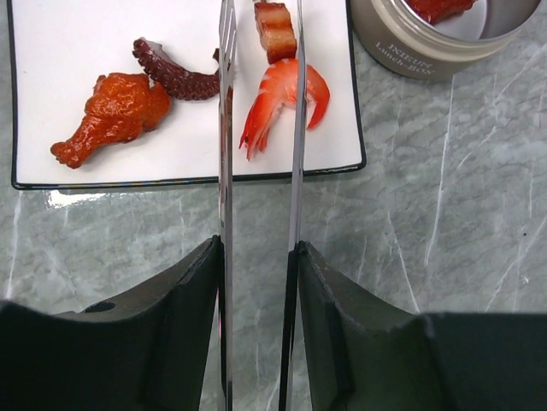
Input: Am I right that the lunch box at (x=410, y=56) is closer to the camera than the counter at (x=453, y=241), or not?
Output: yep
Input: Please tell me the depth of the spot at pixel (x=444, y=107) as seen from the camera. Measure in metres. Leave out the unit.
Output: 0.250
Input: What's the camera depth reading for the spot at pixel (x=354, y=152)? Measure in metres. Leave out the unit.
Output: 0.214
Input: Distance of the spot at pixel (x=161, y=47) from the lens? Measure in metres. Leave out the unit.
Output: 0.206
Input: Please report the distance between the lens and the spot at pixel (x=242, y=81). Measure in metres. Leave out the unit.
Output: 0.221
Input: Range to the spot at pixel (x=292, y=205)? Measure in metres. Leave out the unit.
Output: 0.235
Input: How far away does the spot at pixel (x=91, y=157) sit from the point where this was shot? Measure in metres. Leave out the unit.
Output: 0.203
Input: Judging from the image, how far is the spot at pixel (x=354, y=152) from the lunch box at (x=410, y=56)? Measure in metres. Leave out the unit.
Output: 0.072
